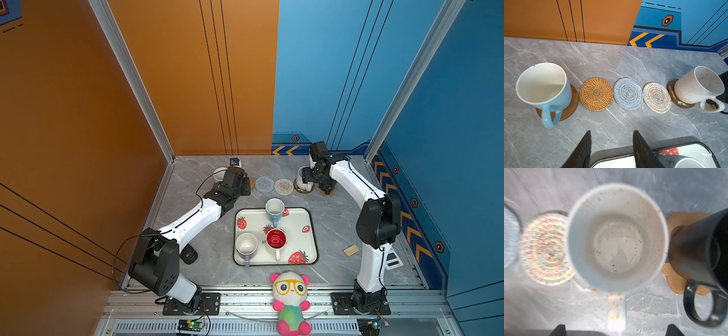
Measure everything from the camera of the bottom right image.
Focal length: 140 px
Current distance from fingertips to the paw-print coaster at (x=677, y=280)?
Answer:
Around 0.154 meters
